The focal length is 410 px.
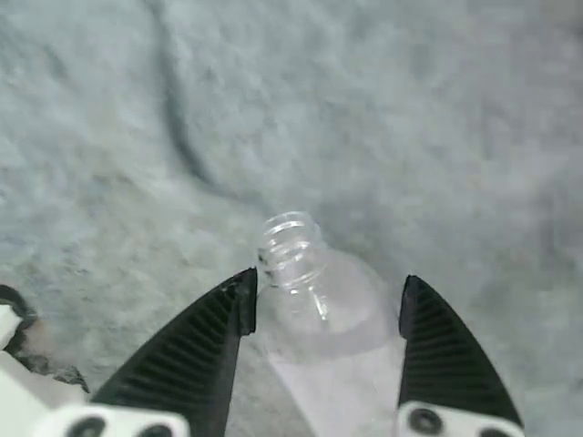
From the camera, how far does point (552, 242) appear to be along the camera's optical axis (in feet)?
0.434

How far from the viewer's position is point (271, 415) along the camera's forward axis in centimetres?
19.5

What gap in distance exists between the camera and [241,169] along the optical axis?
0.452 ft

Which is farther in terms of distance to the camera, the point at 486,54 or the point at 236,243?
the point at 236,243

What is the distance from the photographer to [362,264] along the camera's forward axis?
0.147m

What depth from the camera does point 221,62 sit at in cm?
12.5

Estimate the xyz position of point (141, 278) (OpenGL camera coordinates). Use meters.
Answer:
(-0.065, -0.024, -0.168)

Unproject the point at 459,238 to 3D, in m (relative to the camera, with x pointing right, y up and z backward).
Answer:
(0.053, -0.006, -0.136)

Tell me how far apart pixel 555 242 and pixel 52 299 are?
20.3cm

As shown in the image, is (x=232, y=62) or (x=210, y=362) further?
(x=232, y=62)

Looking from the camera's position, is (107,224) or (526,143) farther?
(107,224)

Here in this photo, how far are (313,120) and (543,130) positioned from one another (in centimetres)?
6.5

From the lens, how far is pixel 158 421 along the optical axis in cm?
7.4

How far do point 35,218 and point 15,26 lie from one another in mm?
72

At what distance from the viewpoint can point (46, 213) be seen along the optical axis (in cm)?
16.3

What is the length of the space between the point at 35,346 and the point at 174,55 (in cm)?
16.5

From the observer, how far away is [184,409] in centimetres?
8.2

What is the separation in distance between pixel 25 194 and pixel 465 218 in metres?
0.162

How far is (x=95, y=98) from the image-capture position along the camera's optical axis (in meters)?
0.135

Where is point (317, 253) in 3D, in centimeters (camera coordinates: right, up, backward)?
(0.6, -1.2, -14.6)

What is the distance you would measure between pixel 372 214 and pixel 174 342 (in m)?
0.073
